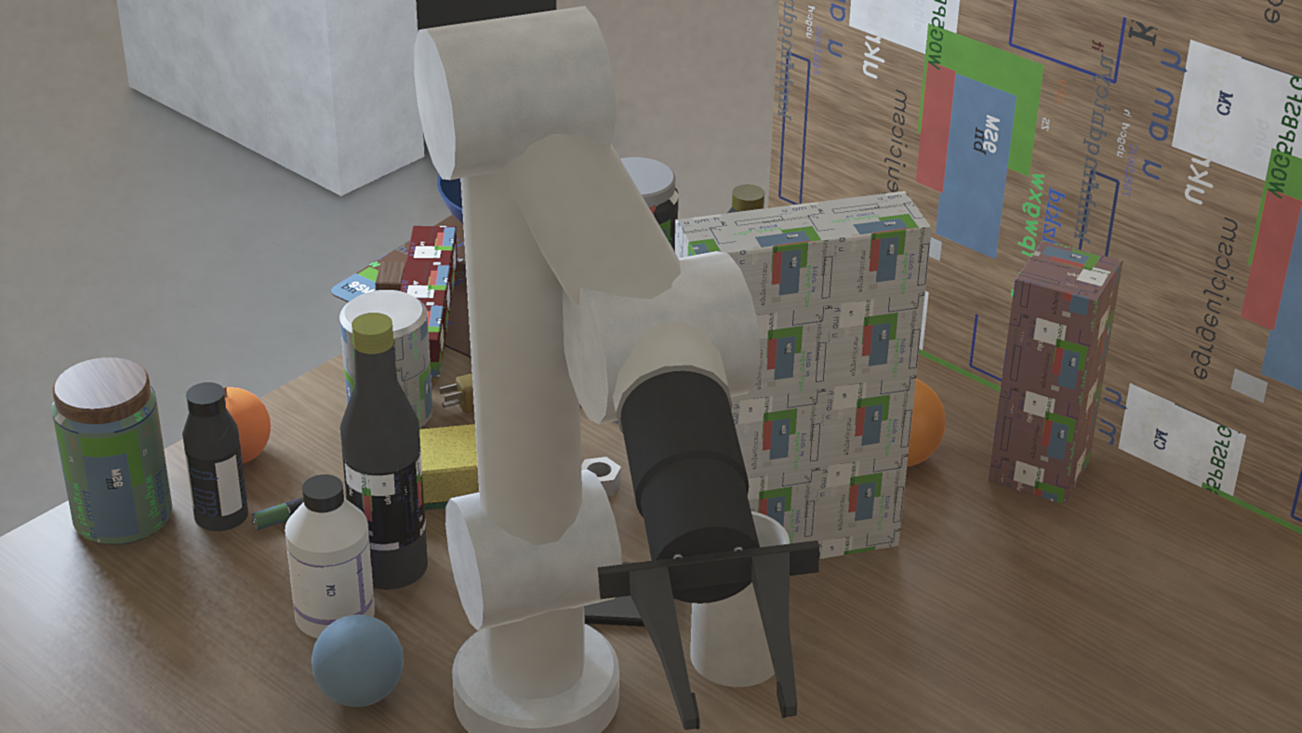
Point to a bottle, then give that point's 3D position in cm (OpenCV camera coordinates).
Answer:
(328,557), at (-23.9, 14.2, 153.3)

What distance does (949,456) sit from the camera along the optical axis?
1782 mm

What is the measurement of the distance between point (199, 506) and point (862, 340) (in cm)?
55.5

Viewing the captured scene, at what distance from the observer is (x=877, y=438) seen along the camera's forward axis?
5.280 feet

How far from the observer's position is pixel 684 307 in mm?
1265

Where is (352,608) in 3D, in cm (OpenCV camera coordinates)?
(-22.7, 18.4, 156.8)

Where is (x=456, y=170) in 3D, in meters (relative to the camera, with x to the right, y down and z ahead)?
(-0.117, -0.117, 1.235)

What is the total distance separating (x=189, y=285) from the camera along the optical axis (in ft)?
10.49

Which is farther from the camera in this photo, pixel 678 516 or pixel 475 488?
pixel 475 488

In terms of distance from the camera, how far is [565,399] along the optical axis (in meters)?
1.35

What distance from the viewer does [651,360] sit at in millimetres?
1237

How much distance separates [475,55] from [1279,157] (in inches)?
37.59

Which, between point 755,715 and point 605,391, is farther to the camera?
point 755,715

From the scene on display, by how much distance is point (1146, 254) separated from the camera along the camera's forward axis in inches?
80.13

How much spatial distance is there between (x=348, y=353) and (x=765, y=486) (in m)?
0.39

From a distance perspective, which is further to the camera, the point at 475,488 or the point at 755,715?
the point at 475,488

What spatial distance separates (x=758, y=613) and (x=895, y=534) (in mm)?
210

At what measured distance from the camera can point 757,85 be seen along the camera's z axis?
378.8 cm
